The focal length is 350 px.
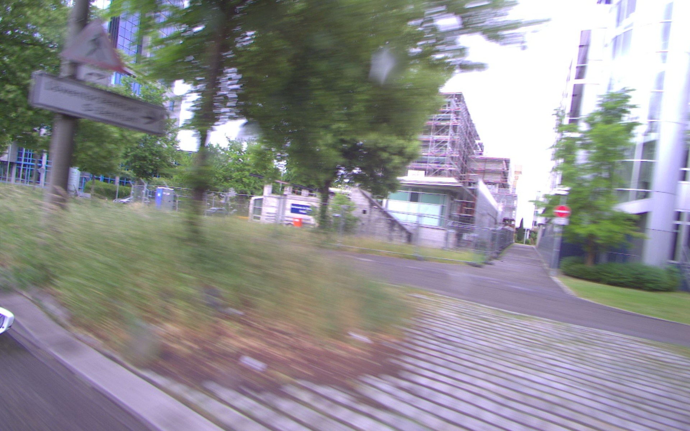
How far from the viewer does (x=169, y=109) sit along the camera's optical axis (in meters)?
6.44

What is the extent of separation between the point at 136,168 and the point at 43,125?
2342 centimetres

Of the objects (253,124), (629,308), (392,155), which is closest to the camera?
(253,124)

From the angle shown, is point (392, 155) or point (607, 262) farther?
point (607, 262)

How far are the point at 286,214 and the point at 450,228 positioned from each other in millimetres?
14020

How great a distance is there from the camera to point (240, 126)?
6.55 m

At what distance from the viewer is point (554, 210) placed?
59.8ft

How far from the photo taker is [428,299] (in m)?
7.01

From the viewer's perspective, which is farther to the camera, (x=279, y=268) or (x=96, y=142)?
(x=96, y=142)

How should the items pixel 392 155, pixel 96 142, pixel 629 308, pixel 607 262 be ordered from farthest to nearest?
pixel 607 262 → pixel 392 155 → pixel 96 142 → pixel 629 308

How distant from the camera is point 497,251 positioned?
95.0 feet

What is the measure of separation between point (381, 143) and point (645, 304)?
9.75m

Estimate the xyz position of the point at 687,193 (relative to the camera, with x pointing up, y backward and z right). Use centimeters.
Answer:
(168, -1940, 1864)

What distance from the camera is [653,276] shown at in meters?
16.9

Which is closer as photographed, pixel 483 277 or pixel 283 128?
pixel 283 128

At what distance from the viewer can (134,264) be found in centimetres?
449

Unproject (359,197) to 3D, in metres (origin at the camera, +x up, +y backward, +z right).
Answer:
(2.11, -28.47, 1.00)

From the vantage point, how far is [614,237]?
53.2ft

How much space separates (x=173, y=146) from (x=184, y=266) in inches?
1389

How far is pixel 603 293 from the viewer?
11.7 metres

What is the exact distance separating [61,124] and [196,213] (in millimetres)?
8551

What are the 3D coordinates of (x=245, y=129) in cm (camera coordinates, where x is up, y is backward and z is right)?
(171, -656, -187)

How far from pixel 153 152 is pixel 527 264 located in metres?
32.9
